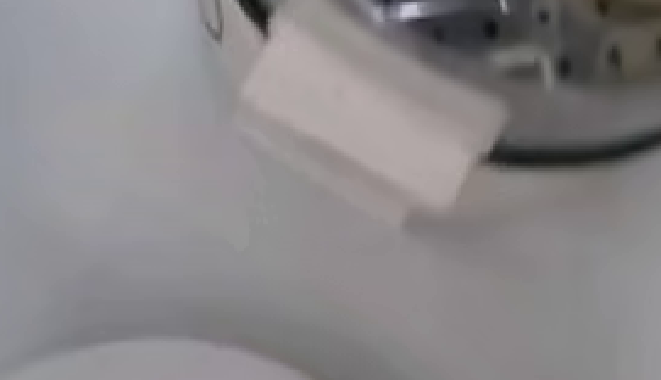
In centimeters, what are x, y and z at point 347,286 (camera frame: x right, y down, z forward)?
(1.0, 5.6, 46.1)

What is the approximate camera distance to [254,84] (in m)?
0.276

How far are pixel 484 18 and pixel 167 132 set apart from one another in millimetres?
202

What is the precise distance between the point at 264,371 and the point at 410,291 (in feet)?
0.332

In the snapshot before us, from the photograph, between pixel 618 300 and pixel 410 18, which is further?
pixel 618 300

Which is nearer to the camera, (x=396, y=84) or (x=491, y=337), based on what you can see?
(x=396, y=84)

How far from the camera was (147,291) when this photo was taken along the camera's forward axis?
0.441 meters

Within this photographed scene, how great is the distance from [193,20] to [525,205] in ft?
0.738

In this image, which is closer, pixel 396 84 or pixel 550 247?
pixel 396 84

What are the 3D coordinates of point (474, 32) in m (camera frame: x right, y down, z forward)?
(0.060, -0.064, 0.341)

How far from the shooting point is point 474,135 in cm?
27.1

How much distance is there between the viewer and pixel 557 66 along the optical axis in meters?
0.343

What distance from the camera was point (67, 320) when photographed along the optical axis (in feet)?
1.410

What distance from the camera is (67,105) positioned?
0.459 m

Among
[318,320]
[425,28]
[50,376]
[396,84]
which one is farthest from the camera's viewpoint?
[318,320]

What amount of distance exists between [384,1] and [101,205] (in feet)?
0.665

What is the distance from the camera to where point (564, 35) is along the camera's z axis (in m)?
0.347

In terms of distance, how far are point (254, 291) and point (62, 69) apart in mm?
161

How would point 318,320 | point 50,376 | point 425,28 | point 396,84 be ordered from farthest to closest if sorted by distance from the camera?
point 318,320 → point 50,376 → point 425,28 → point 396,84

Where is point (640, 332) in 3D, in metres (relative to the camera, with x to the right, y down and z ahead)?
(0.193, 0.088, 0.482)

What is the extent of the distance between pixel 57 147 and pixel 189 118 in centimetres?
7.3

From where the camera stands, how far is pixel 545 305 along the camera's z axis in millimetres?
477

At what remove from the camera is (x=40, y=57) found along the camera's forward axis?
463 mm
